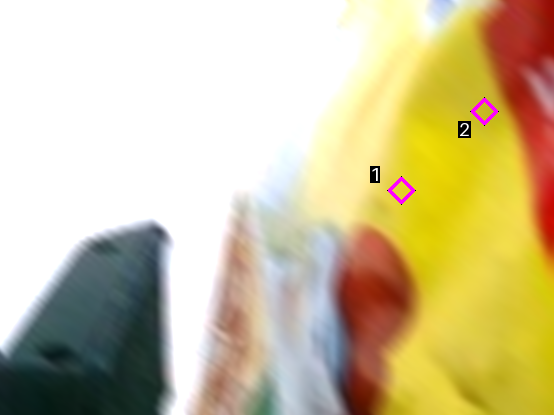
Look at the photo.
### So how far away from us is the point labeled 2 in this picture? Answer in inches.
2.5

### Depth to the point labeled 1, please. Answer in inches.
2.6

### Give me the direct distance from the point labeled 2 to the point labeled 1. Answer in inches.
0.4

